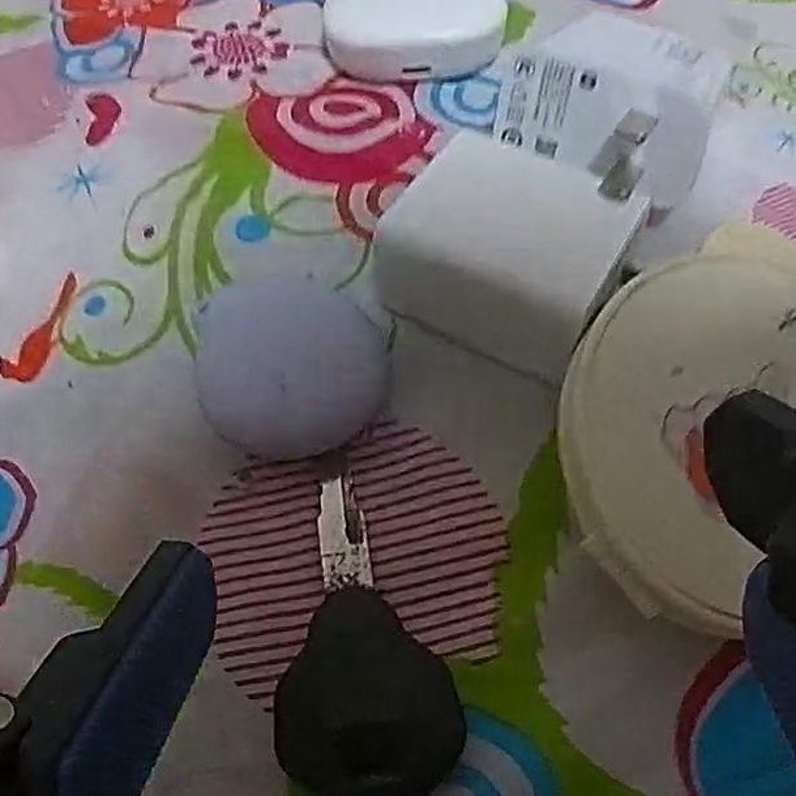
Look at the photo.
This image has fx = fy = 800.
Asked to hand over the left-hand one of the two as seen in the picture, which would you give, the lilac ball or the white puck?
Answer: The lilac ball.
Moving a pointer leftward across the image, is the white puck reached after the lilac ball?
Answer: No.
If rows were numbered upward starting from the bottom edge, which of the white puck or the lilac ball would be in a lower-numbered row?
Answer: The lilac ball.
